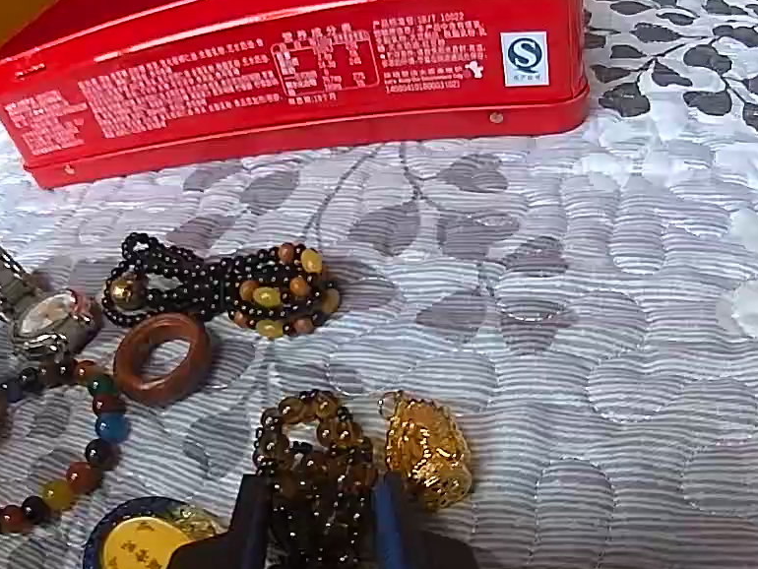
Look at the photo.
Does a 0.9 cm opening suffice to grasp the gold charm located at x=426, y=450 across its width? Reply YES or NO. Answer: NO.
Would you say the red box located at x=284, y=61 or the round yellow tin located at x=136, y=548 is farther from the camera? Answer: The red box.
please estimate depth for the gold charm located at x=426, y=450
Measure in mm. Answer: Roughly 123 mm.
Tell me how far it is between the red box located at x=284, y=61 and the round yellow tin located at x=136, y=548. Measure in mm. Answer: Roughly 157 mm.
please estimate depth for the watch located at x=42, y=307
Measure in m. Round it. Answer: Roughly 0.19 m.
